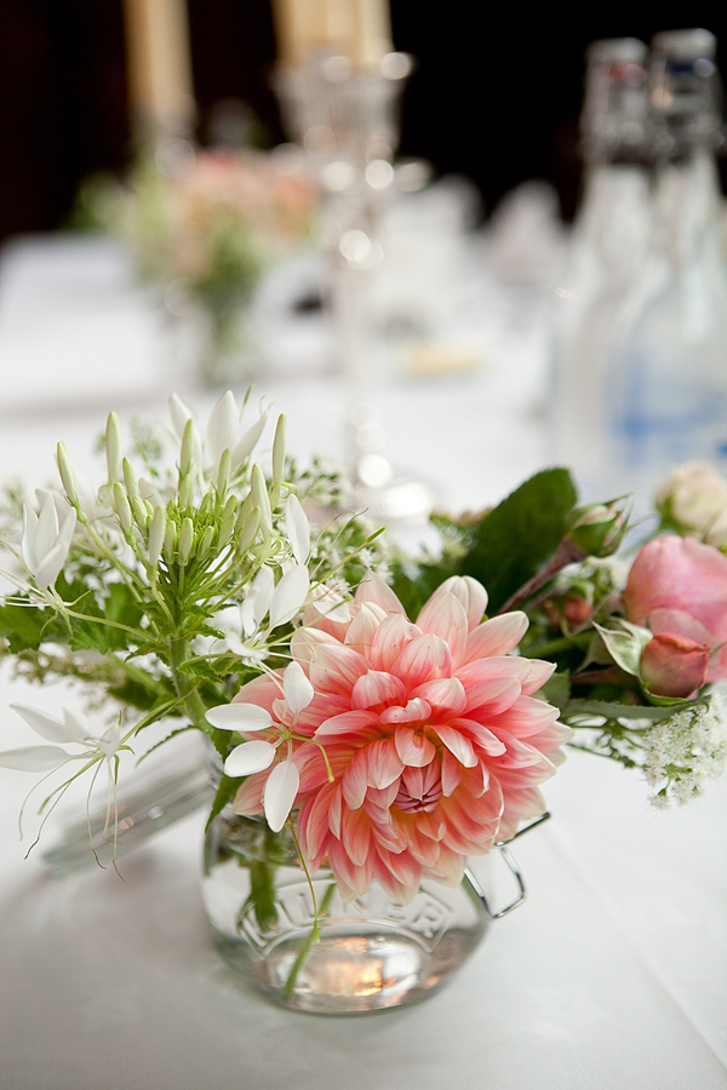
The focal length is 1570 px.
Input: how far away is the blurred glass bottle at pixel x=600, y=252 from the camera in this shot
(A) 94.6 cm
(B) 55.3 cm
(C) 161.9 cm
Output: A
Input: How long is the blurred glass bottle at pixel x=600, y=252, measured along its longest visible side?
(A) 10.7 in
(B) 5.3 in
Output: A
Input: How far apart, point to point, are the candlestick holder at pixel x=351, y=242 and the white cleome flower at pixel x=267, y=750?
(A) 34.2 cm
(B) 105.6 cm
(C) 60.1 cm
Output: C
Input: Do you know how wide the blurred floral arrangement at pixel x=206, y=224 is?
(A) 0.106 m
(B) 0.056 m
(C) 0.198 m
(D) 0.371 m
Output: C
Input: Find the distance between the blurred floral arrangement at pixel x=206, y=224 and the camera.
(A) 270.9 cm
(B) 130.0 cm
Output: B
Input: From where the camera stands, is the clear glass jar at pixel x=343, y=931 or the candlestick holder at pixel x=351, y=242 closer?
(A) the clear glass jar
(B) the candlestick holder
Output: A
